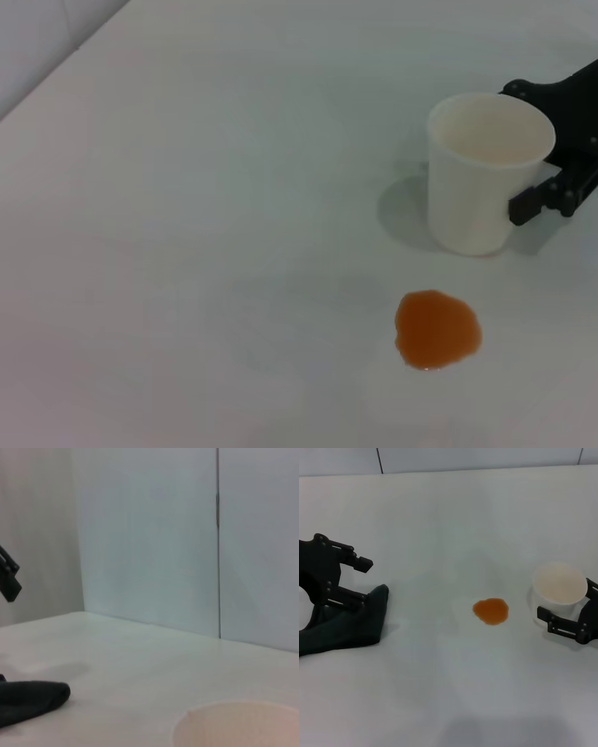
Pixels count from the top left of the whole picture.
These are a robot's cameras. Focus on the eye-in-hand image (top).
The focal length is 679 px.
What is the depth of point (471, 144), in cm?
41.5
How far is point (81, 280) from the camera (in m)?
0.391
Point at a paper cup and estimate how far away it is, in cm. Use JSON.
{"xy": [486, 172], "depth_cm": 37.4}
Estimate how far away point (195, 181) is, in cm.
45.9
